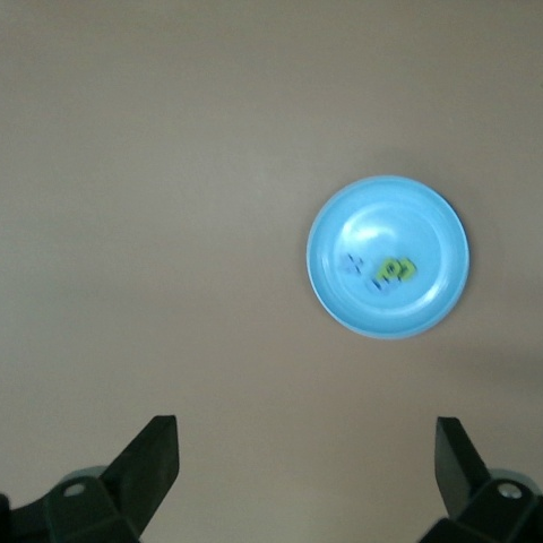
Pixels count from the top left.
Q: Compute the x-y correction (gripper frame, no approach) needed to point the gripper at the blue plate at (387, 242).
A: right 3 inches and up 3 inches
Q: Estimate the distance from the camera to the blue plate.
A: 22 inches
